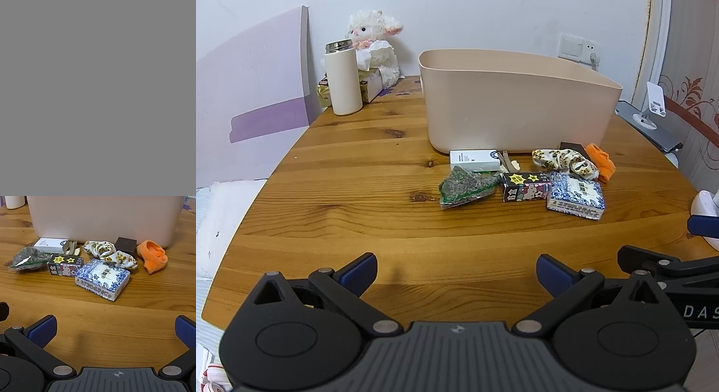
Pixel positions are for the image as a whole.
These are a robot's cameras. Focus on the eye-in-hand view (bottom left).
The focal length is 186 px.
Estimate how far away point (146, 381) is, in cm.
5.2
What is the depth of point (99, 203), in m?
0.28
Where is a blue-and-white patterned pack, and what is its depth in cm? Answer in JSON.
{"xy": [102, 282], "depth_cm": 24.0}
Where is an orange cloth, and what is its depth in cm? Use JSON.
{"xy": [152, 256], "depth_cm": 28.4}
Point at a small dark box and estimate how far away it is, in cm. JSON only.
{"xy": [126, 245], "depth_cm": 29.5}
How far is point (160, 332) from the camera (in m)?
0.21
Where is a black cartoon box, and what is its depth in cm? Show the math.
Pixel: (65, 266)
Endpoints: (64, 276), (66, 255)
Apparent size = √((66 − 64)² + (276 − 255)²) = 21 px
Actual size ≈ 3.2 cm
Depth = focal length × actual size ÷ apparent size = 186 × 3.2 ÷ 21 = 28.3 cm
